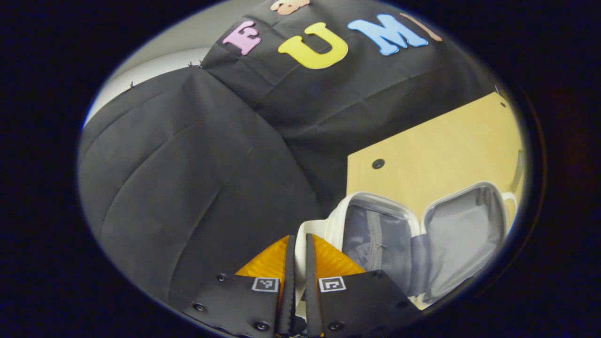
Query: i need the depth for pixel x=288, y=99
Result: 88 cm
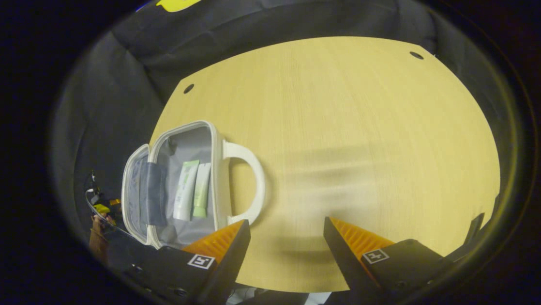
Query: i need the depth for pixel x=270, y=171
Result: 25 cm
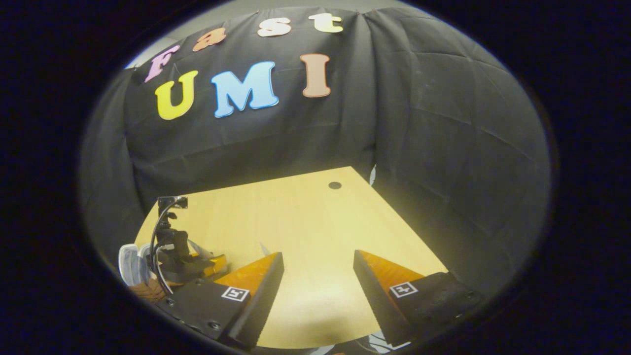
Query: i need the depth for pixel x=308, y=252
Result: 38 cm
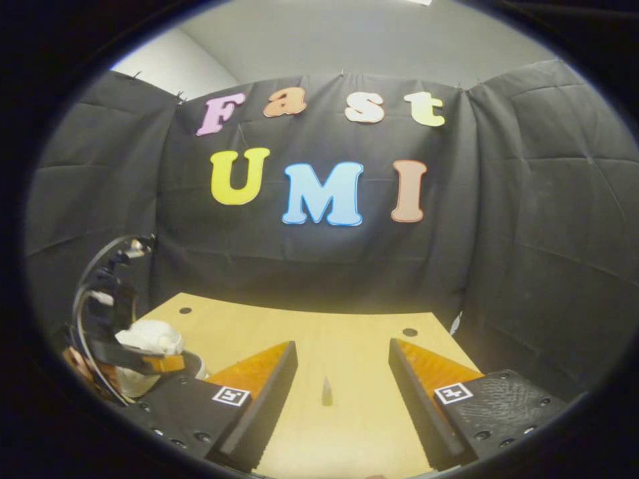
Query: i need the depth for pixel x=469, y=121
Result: 75 cm
